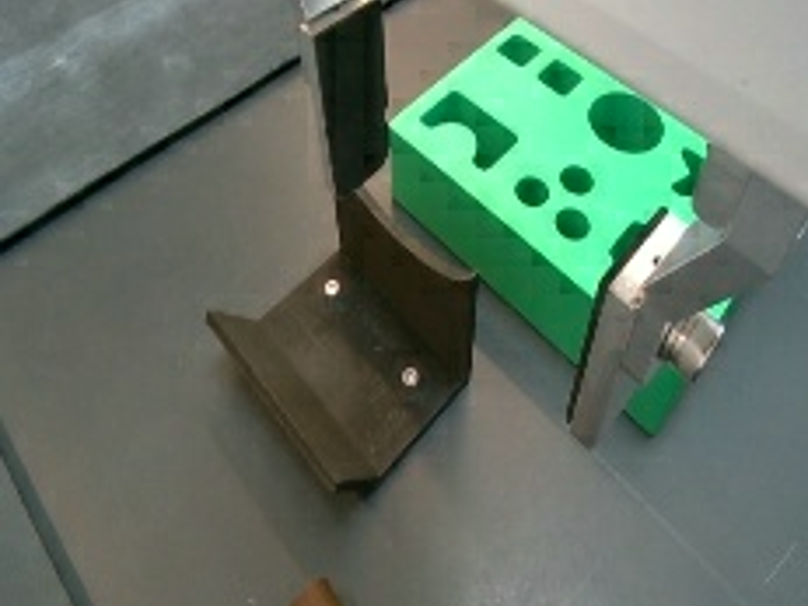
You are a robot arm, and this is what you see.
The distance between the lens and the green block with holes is 36 cm.
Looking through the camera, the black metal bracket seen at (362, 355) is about 35 cm away.
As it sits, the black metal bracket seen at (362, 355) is 6 cm tall.
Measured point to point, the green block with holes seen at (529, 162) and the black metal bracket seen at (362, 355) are 15 cm apart.
